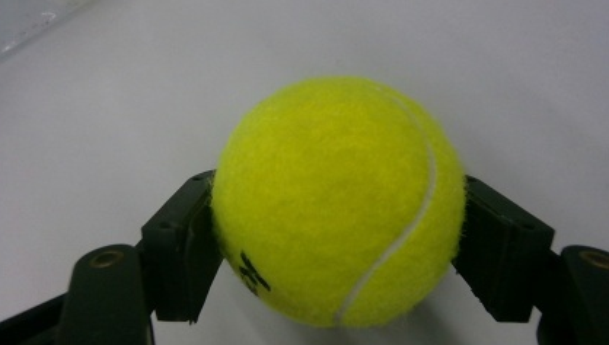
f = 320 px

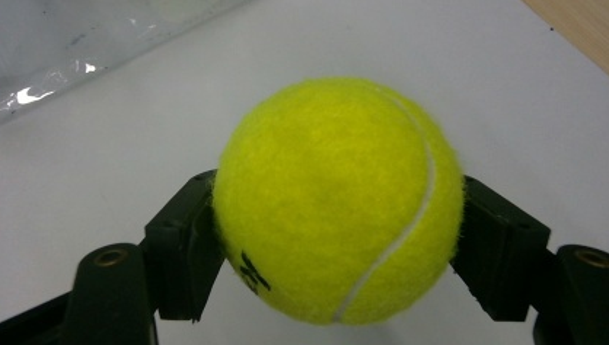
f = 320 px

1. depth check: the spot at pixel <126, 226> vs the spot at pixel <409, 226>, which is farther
The spot at pixel <126, 226>.
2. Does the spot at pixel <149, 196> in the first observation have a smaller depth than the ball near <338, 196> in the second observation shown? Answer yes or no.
No.
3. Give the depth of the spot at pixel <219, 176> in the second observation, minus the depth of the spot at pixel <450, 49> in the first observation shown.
-5.8 centimeters.
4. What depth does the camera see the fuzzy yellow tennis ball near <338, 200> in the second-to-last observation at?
6.1 centimeters.
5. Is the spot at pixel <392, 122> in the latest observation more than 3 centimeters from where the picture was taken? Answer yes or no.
Yes.
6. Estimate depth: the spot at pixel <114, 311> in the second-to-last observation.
5.1 centimeters.
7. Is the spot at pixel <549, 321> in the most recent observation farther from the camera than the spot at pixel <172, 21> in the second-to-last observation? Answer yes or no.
No.
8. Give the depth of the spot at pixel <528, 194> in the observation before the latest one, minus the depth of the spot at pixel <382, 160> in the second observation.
5.1 centimeters.
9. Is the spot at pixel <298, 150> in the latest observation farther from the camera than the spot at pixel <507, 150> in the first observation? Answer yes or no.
No.
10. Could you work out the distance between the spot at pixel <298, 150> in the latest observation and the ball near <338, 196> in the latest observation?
1.3 centimeters.
